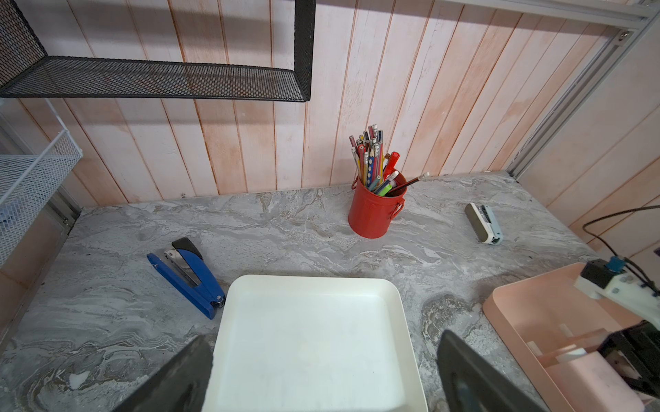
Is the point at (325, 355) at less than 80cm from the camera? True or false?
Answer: True
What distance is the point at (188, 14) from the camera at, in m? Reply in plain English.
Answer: Seen from the camera, the point at (188, 14) lies at a depth of 0.335m.
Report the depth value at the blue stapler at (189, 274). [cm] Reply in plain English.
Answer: Seen from the camera, the blue stapler at (189, 274) lies at a depth of 37.1cm.
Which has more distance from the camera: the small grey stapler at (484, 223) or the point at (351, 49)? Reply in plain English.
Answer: Of the point at (351, 49) and the small grey stapler at (484, 223), the camera is farther from the small grey stapler at (484, 223).
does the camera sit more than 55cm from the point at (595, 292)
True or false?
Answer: False
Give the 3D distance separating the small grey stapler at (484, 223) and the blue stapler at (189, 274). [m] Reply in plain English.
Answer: The distance separating the small grey stapler at (484, 223) and the blue stapler at (189, 274) is roughly 0.590m.
